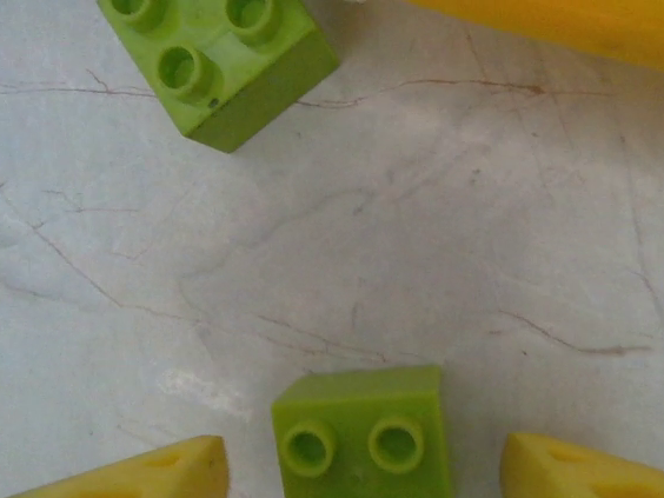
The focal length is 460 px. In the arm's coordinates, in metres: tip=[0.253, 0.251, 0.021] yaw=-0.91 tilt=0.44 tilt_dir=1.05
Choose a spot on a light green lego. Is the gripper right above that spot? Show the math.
Light green lego: at (366, 470)
Spot straight below the gripper: (363, 458)
Offset right in the picture ≈ 0.002 m
Offset up in the picture ≈ 0.001 m
Picture right, in the arm's axes = (cos(yaw), sin(yaw)) = (cos(-0.91), sin(-0.91)) = (0.614, -0.790)
Picture up, in the arm's axes = (-sin(yaw), cos(yaw)) = (0.790, 0.614)
Move = offset right × picture right + offset up × picture up = 0.002 × (0.614, -0.790) + 0.001 × (0.790, 0.614) = (0.002, -0.001) m
Target = tip + move = (0.253, 0.251) + (0.002, -0.001) = (0.255, 0.250) m
Length of the move = √(0.002² + (-0.001)²) = 0.002 m
Lined up (within 0.02 m)? 0.002 < 0.02, so yes
